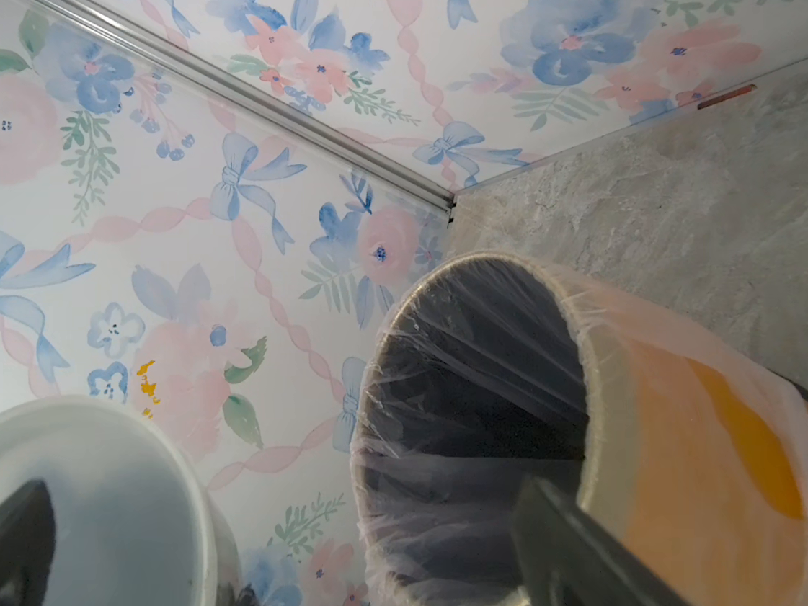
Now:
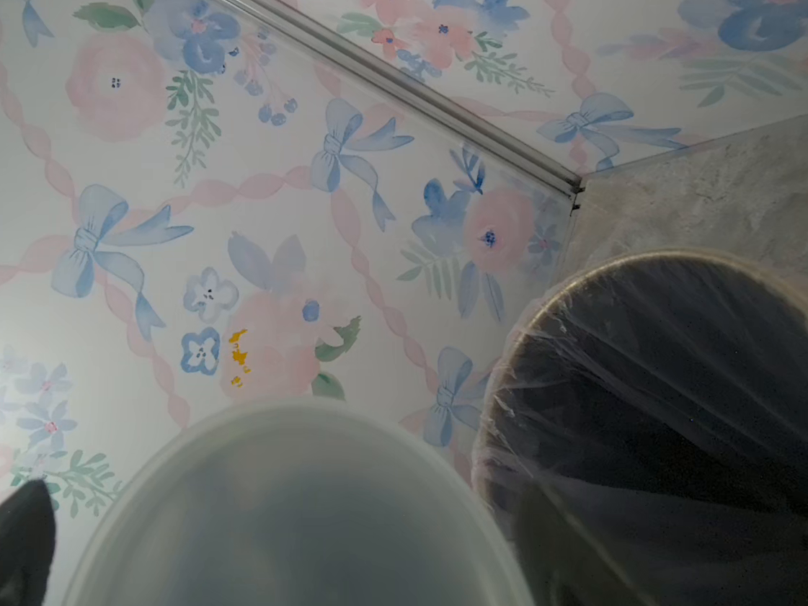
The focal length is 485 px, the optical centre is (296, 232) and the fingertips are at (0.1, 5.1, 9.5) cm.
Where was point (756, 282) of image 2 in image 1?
[528, 272]
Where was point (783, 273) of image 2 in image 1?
[545, 264]
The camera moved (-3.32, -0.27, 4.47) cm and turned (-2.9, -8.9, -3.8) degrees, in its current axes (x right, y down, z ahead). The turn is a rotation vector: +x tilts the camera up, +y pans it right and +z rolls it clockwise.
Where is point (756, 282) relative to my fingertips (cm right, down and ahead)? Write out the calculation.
In image 1: (528, 272)
Lens distortion: small
Without the rotation = (528, 272) rotated by (2.9, 8.9, 3.8) degrees = (625, 269)
Disparity in x = 625 − 756 = -131 px
Pixels from centre = 625 − 296 = 329 px
Depth = (focal length × move right − pixels from centre × move ahead) ÷ disparity = (485 × (-3.32) − 329 × 4.47) ÷ (-131) = (-1610.2 − 1470.63) ÷ (-131) = -3080.83 ÷ (-131) = 23.5 cm
Right of the camera ≈ 22.4 cm
Down from the camera ≈ 2.2 cm
From the fingertips = (right, down, depth) − fingertips = (22.4, 2.2, 23.5) − (0.1, 5.1, 9.5) = (22.3, -2.9, 14.0) cm
Between the fingers? no
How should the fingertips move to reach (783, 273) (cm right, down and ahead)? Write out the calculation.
In image 1: (545, 264)
Lens distortion: small
Without the rotation = (545, 264) rotated by (2.9, 8.9, 3.8) degrees = (646, 262)
Disparity in x = 646 − 783 = -137 px
Pixels from centre = 646 − 296 = 350 px
Depth = (focal length × move right − pixels from centre × move ahead) ÷ disparity = (485 × (-3.32) − 350 × 4.47) ÷ (-137) = (-1610.2 − 1564.5) ÷ (-137) = -3174.7 ÷ (-137) = 23.2 cm
Right of the camera ≈ 23.4 cm
Down from the camera ≈ 1.8 cm
From the fingertips = (right, down, depth) − fingertips = (23.4, 1.8, 23.2) − (0.1, 5.1, 9.5) = (23.3, -3.3, 13.7) cm
Between the fingers? no
